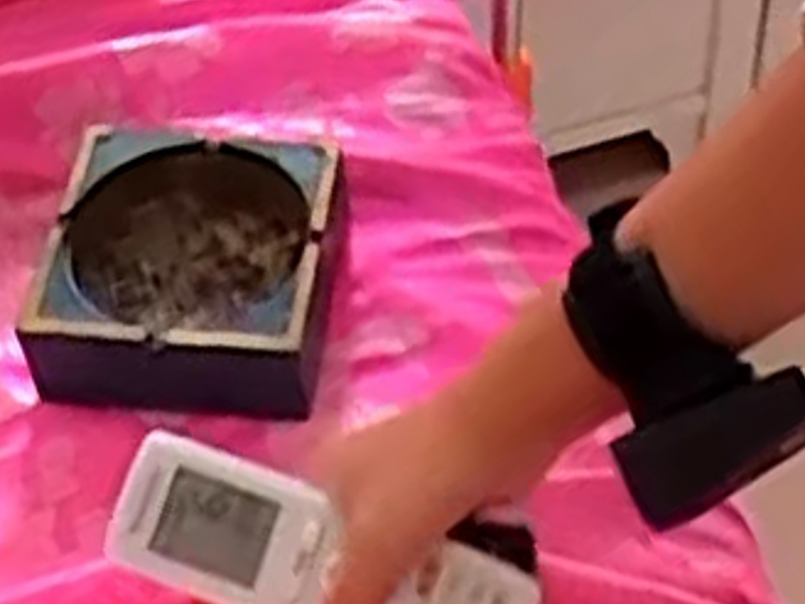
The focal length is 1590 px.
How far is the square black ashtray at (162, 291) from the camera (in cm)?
80.9
